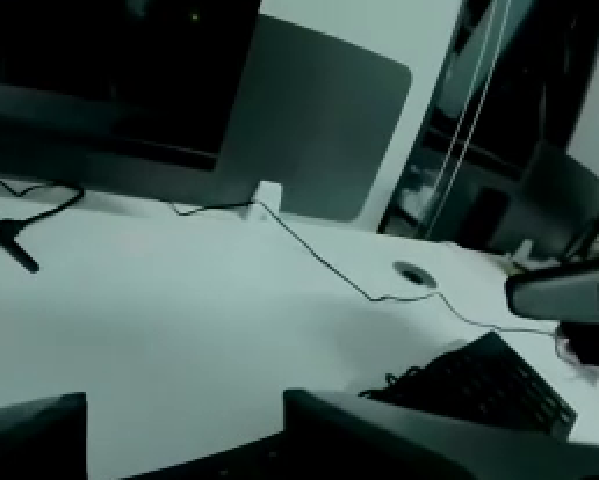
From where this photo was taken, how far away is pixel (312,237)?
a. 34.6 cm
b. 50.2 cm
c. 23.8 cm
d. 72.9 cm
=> b. 50.2 cm
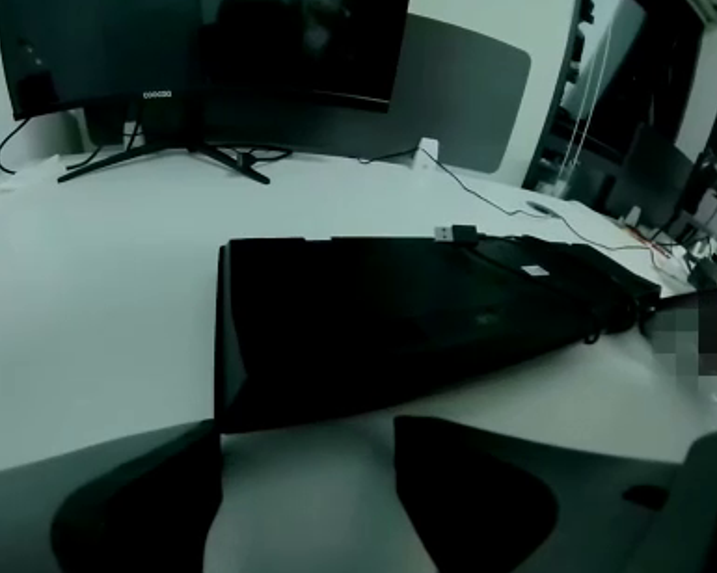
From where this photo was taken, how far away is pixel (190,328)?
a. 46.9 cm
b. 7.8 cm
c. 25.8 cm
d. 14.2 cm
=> d. 14.2 cm
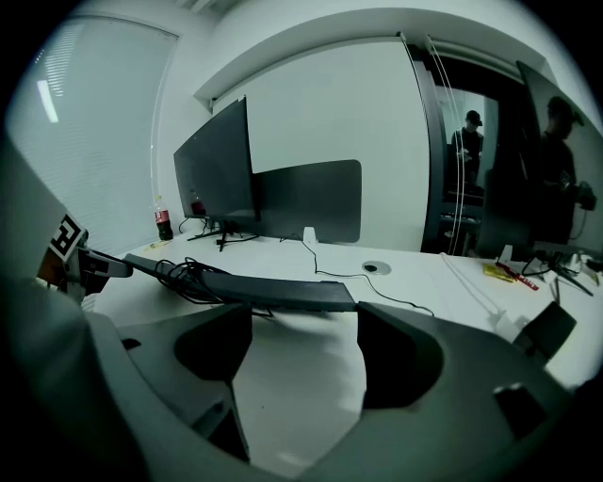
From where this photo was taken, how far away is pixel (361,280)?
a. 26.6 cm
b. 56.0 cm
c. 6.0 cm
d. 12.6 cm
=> a. 26.6 cm
